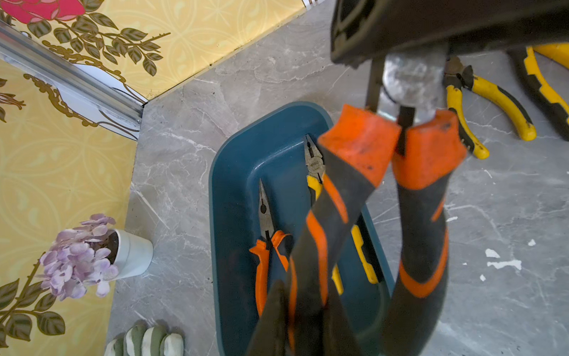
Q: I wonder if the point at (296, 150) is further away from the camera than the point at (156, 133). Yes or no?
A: no
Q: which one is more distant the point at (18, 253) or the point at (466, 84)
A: the point at (18, 253)
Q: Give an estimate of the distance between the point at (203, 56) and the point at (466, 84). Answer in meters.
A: 0.484m
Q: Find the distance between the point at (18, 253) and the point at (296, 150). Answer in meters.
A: 0.442m
